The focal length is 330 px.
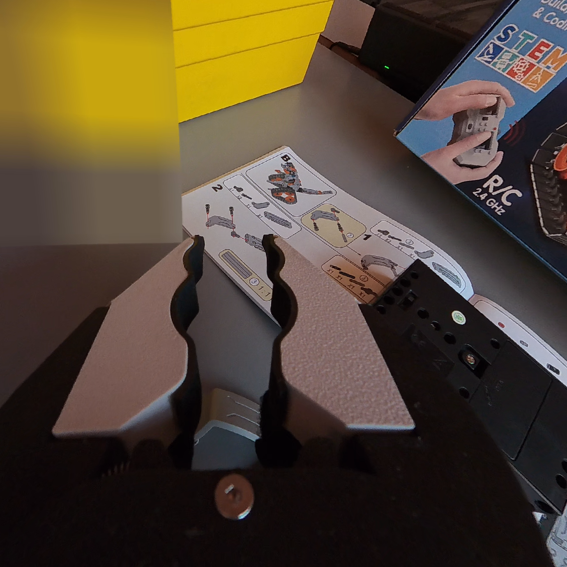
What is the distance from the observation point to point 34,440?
0.057 metres

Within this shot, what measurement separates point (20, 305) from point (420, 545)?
20.2 cm

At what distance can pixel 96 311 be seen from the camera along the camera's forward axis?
0.087 m

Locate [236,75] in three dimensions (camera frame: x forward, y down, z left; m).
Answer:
(0.277, -0.183, 0.044)

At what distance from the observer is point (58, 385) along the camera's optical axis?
2.63 inches

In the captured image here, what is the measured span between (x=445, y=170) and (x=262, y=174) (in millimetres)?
135

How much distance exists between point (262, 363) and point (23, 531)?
0.460ft

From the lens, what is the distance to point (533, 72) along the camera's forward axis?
0.225m

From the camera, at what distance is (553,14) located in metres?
0.218

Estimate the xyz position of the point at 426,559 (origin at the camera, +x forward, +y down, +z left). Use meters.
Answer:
(0.049, 0.036, -0.018)

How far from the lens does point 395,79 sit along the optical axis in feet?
1.285

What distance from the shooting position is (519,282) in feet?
0.835

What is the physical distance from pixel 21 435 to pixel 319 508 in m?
0.055

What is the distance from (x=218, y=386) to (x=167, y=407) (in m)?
0.107

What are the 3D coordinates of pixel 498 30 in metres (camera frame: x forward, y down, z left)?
(0.234, -0.169, -0.140)

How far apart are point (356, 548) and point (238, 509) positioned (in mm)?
17

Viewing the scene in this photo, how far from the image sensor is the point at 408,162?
1.014 feet

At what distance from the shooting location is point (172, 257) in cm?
11.2
